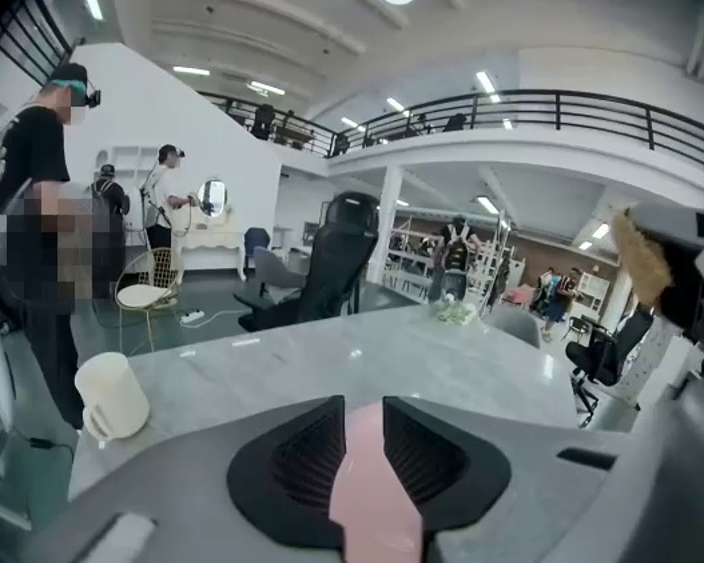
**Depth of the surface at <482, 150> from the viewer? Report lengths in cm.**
I'd estimate 217.1 cm.

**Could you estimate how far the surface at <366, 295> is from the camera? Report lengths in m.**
3.170 m.

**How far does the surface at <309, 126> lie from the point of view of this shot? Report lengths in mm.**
Somewhere near 4377 mm.

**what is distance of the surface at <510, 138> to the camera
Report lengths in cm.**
Roughly 179.8 cm from the viewpoint.

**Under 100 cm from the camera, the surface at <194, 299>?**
no

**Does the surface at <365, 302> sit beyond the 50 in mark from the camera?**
yes

